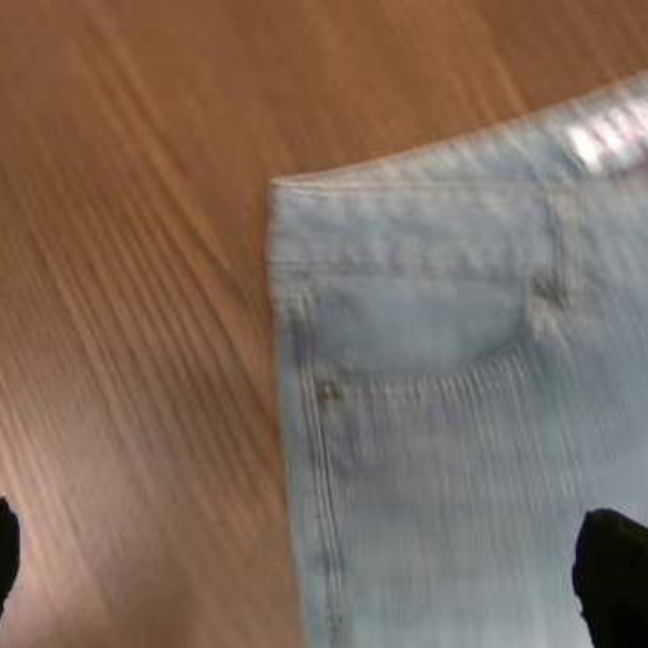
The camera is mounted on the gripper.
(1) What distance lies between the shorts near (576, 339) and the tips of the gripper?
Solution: 0.222 meters.
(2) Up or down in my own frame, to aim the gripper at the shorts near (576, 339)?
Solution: Down.
